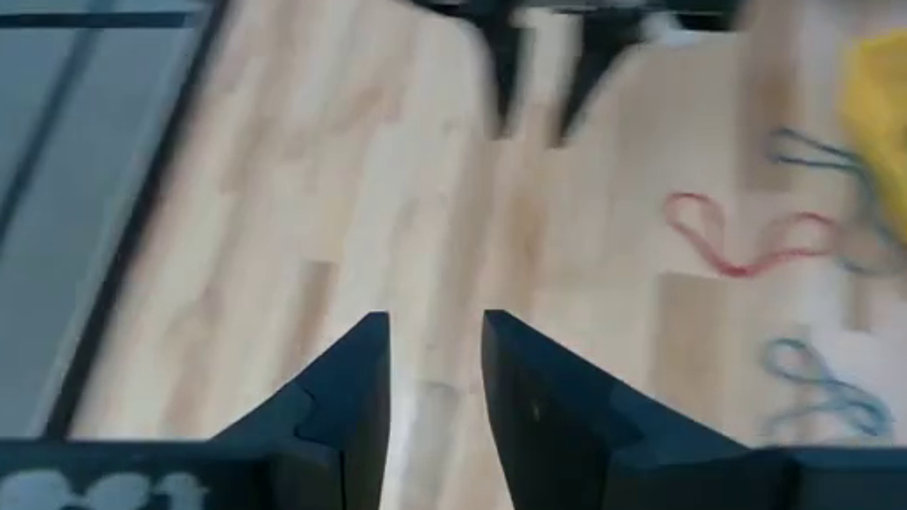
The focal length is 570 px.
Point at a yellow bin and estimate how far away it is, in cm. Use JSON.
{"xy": [899, 81], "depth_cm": 42.1}
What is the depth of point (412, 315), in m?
0.479
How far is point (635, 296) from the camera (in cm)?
43.4
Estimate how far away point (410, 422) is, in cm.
44.8
